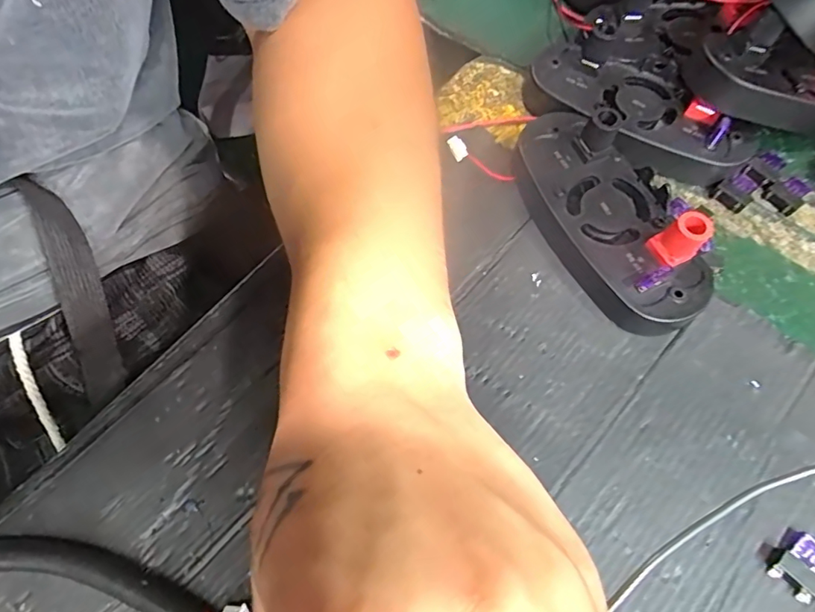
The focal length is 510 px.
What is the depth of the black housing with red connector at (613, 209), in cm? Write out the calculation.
Edge pixels: (534, 119), (696, 314)
Physical size ≈ 11.4 cm
Size in the image = sqrt((696 - 534)^2 + (314 - 119)^2) = 254 px
Depth = focal length * physical size / size in the image = 510 * 11.4 / 254 = 22.9 cm
